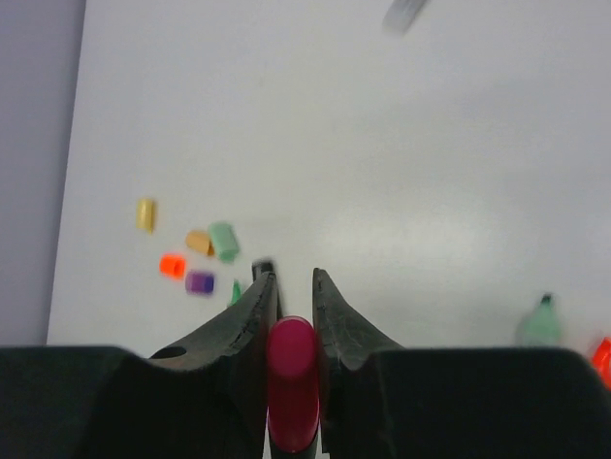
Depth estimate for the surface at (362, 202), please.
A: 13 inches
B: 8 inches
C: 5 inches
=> A: 13 inches
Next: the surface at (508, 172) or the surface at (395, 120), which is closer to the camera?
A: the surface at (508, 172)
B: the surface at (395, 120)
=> A: the surface at (508, 172)
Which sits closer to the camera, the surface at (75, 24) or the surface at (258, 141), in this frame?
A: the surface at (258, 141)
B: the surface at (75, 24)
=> A: the surface at (258, 141)
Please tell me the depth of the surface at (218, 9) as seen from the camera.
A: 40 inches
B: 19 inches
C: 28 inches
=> B: 19 inches
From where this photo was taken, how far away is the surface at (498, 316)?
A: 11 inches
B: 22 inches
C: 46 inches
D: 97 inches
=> A: 11 inches
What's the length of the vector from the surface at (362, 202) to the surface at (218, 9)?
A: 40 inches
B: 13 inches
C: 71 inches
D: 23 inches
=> B: 13 inches
